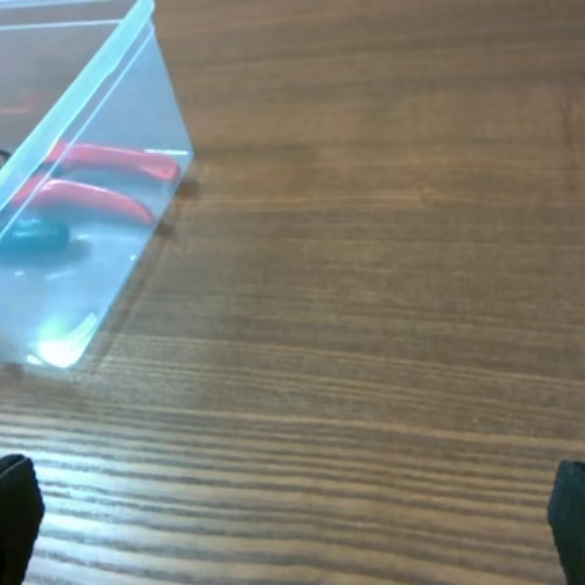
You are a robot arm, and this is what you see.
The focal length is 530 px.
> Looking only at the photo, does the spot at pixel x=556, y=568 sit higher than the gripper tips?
no
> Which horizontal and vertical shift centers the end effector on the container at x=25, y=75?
0.176 meters left and 0.057 meters up
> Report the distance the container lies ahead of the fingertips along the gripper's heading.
0.290 meters
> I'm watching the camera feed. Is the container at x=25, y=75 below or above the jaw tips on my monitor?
above
